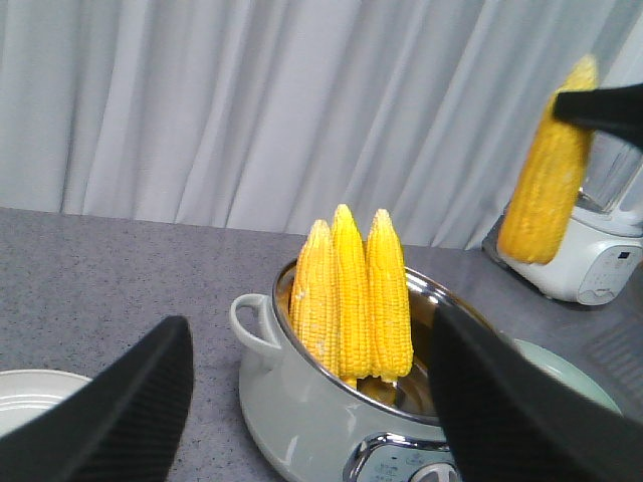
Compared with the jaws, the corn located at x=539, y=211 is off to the right.
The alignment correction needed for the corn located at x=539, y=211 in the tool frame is 5.9 inches right and 1.6 inches down.
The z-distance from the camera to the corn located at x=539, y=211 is 12.7 inches.
